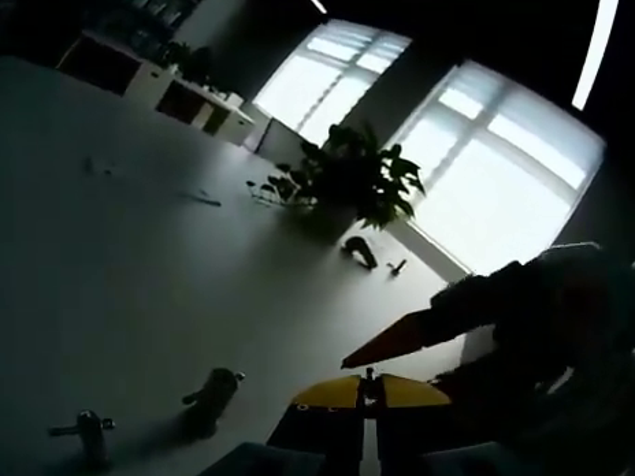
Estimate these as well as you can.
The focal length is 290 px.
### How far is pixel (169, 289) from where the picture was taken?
290 millimeters

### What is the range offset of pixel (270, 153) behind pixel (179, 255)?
1326 millimeters

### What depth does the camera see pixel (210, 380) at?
160 millimeters

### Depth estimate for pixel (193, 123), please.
3290 millimeters

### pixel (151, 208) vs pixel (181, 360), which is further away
Pixel (151, 208)

